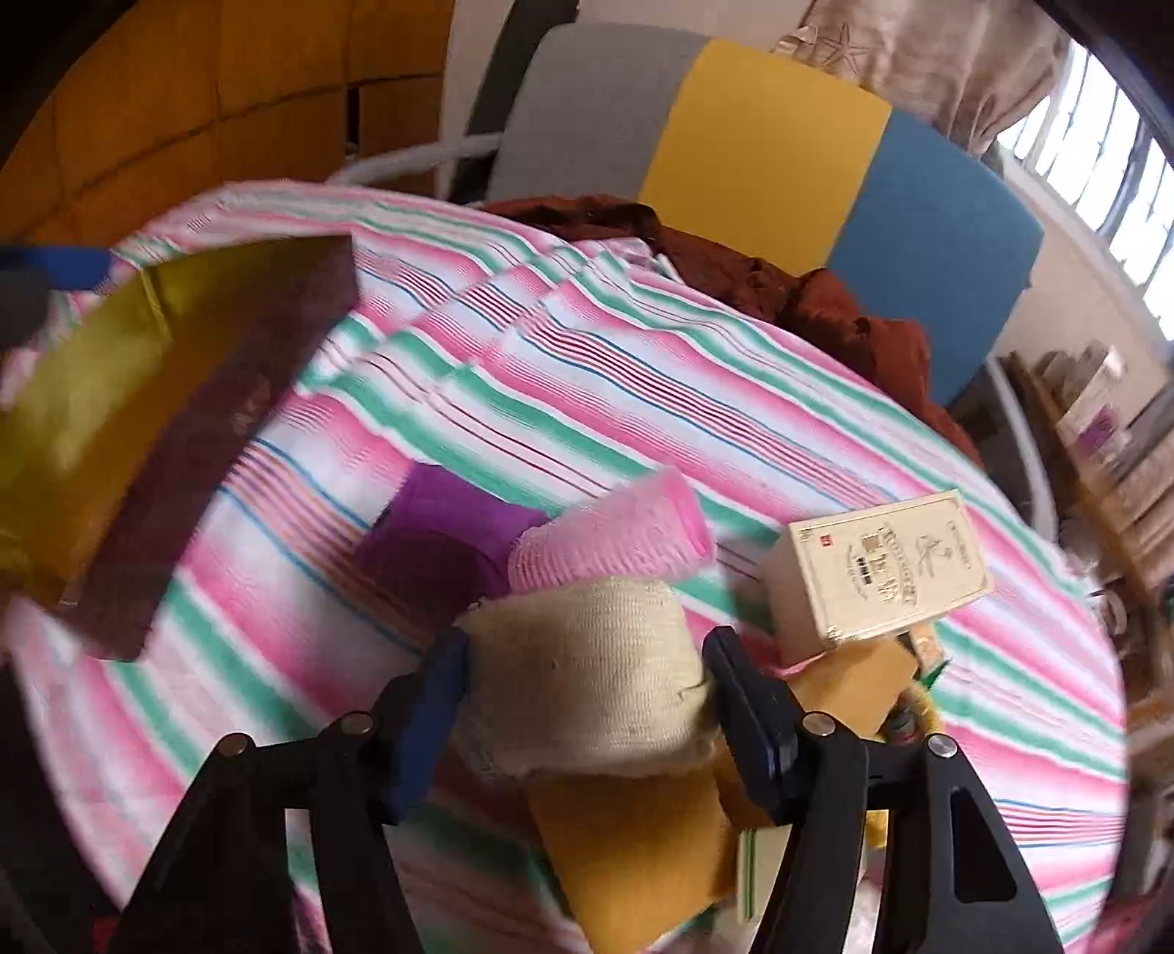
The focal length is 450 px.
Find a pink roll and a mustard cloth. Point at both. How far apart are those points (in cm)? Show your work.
Pink roll: pixel (608, 529), depth ≈ 14.0 cm
Mustard cloth: pixel (630, 837), depth ≈ 10.2 cm
Difference in the image plane ≈ 8.6 cm
Depth difference = 14.0 − 10.2 = 3.8 cm
Straight-line distance = √(difference in the image plane² + depth difference²) = √(8.6² + 3.8²) = 9.4 cm
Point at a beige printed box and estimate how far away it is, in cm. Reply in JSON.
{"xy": [880, 565], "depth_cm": 15.1}
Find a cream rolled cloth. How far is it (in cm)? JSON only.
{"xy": [587, 674], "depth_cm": 9.8}
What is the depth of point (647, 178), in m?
0.70
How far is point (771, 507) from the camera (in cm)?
23.3
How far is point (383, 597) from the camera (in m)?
0.17
